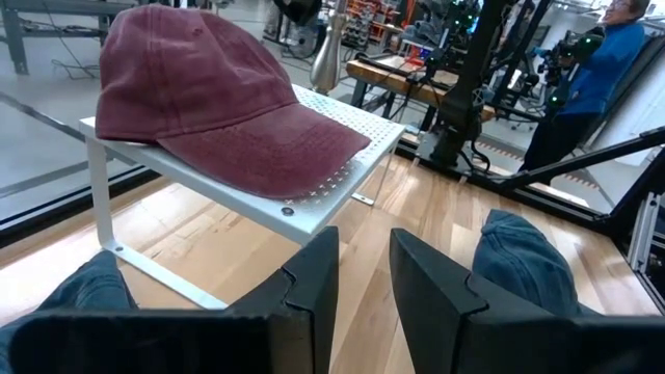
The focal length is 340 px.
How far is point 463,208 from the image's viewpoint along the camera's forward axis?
665 millimetres

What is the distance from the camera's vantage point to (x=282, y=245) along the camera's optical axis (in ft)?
1.45

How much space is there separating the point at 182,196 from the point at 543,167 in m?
0.73

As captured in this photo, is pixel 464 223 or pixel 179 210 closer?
pixel 179 210

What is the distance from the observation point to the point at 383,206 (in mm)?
595

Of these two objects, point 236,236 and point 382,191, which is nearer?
point 236,236

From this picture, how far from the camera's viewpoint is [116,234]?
0.38m

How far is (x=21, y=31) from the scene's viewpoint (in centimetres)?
275.8

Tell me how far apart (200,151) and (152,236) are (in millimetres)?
204

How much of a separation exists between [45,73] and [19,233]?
138.69 inches

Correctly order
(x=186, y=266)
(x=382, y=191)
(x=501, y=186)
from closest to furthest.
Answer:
1. (x=186, y=266)
2. (x=382, y=191)
3. (x=501, y=186)

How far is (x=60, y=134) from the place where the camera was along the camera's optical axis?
218.6 cm

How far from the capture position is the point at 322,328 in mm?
69

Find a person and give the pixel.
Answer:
[609, 52]

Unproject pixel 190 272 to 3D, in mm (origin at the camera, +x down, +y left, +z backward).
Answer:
(89, 156, -360)

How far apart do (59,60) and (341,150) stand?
4.12 meters

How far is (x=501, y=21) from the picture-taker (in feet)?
1.95

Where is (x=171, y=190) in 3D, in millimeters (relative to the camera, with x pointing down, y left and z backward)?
(1, 234, -481)
